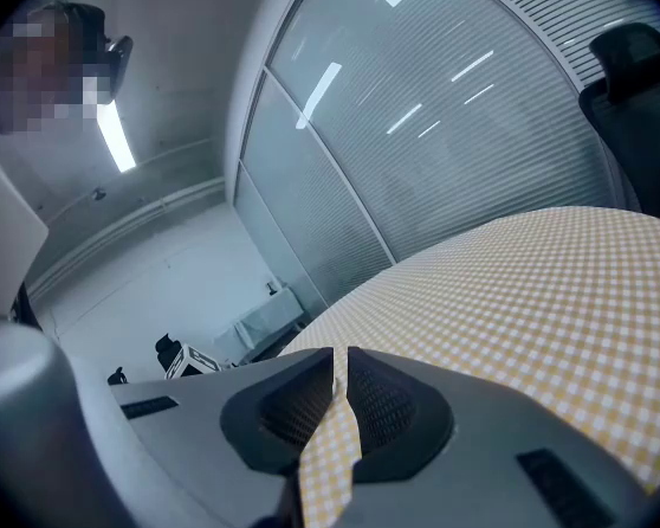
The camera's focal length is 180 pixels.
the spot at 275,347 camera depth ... 258.1 centimetres
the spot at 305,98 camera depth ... 86.7 centimetres
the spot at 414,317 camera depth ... 34.8 centimetres
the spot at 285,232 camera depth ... 184.3 centimetres
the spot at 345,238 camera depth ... 123.7 centimetres
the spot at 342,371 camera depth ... 32.9 centimetres
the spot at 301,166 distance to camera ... 119.7 centimetres
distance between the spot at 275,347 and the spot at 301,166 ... 249.8 centimetres
